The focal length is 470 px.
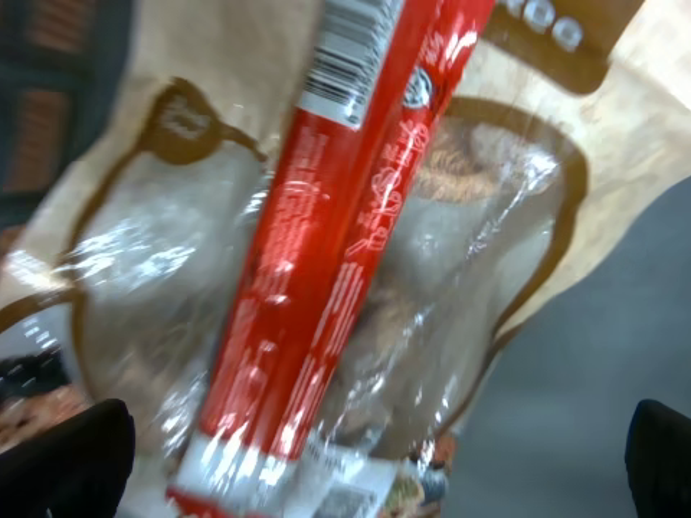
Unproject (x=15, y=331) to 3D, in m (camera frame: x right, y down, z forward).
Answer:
(-0.092, 0.020, 0.135)

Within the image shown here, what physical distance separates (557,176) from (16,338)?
0.491 feet

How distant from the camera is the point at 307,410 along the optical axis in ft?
0.386

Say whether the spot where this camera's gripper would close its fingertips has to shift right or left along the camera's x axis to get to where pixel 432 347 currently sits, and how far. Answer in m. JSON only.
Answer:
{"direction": "right", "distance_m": 0.018}

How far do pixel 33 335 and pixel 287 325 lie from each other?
78 millimetres

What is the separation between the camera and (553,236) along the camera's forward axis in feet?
0.364

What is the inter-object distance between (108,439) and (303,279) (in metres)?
0.048

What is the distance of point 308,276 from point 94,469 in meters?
0.053

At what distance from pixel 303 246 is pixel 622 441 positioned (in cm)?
7.4

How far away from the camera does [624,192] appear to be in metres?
0.109

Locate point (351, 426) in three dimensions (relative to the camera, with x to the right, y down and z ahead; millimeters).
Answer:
(2, 44, 123)

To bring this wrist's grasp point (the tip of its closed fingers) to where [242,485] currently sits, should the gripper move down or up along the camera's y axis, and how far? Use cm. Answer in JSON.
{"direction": "down", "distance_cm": 2.6}

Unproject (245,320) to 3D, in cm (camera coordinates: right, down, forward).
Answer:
(-2.4, 1.5, 11.3)

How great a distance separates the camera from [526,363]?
13.9cm

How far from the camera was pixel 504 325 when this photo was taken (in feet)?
0.404

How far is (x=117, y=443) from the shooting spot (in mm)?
83

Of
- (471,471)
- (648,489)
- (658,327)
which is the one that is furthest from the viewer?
(471,471)

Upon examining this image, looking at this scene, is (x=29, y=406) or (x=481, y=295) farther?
(x=29, y=406)

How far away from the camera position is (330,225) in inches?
4.06

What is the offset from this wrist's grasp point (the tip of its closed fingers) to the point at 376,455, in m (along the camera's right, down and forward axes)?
(0.004, 0.020, 0.031)

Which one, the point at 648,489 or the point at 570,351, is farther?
the point at 570,351

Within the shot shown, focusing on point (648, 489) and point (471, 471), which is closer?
point (648, 489)

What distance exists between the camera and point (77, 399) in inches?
5.46

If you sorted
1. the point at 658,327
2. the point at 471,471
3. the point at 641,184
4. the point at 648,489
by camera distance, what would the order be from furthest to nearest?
the point at 471,471 > the point at 658,327 > the point at 641,184 > the point at 648,489

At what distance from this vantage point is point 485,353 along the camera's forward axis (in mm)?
125

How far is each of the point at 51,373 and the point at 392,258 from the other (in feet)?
0.343

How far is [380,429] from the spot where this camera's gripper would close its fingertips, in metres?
0.032
